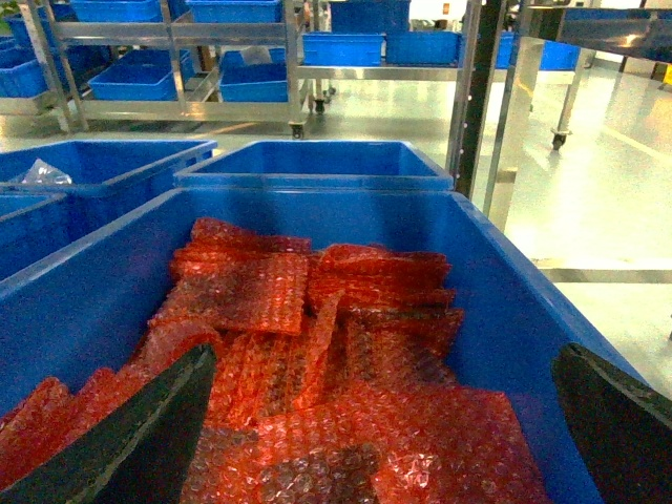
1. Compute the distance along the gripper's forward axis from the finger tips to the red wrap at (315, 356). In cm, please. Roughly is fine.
16
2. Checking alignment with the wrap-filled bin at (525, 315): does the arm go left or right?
right
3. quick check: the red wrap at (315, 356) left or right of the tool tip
left
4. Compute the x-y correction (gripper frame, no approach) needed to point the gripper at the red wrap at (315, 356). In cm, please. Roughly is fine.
left: 3, then down: 15
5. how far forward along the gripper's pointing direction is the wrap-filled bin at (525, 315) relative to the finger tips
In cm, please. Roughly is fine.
14
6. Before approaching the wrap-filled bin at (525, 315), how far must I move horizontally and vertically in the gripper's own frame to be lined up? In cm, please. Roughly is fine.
right: 11, then down: 9
